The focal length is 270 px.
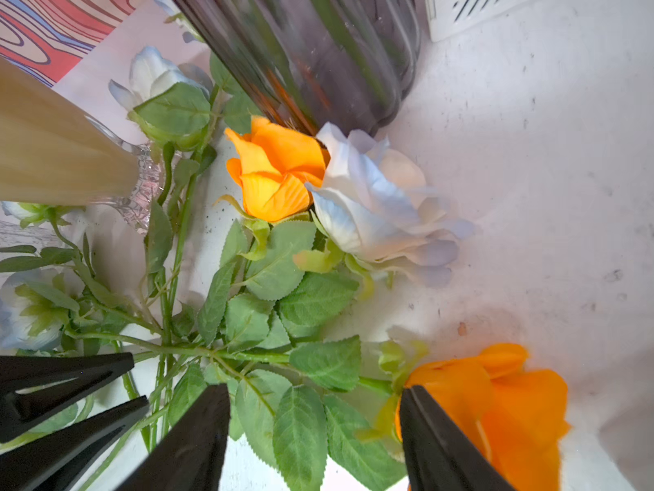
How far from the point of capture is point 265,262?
17.8 centimetres

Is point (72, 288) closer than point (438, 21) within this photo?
No

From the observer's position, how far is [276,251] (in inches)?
6.84

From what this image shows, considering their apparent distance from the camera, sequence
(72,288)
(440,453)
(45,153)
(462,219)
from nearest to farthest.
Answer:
(440,453) → (462,219) → (45,153) → (72,288)

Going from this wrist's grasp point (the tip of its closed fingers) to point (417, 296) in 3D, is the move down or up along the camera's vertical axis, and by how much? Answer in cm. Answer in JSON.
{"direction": "up", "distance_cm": 2.3}

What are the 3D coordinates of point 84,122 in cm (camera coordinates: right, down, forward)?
(-18.0, -8.5, 19.8)

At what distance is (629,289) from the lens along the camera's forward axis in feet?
0.39

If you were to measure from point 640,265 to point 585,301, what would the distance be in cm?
2.4

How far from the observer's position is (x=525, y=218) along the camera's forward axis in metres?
0.14

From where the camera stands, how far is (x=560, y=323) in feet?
0.42

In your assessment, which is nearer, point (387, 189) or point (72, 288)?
point (387, 189)

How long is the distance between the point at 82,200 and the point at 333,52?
22.8 cm

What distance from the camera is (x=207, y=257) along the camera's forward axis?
0.783ft

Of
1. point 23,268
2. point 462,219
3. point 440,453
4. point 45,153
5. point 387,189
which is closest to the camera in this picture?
point 440,453

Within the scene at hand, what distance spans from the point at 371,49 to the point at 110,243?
33.9cm

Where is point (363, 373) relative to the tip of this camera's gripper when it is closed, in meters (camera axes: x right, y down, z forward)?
(0.024, 0.022, 0.071)

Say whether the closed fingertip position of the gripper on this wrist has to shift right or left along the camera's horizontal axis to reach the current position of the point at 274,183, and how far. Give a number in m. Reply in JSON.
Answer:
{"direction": "left", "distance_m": 0.028}

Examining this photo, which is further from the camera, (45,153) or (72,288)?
(72,288)

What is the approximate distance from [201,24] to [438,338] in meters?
0.18

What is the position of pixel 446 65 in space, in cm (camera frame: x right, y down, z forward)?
(7.1, -9.9, 16.4)

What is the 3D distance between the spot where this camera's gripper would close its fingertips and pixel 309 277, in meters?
0.08

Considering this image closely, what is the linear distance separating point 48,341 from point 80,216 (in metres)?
0.14

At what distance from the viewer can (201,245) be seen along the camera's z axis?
0.24 metres

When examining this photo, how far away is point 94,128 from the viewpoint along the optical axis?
0.671 feet

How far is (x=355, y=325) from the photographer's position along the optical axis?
17.3 centimetres

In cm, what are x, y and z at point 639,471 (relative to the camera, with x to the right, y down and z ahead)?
(12.3, 8.3, 11.2)

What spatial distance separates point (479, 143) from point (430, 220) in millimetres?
62
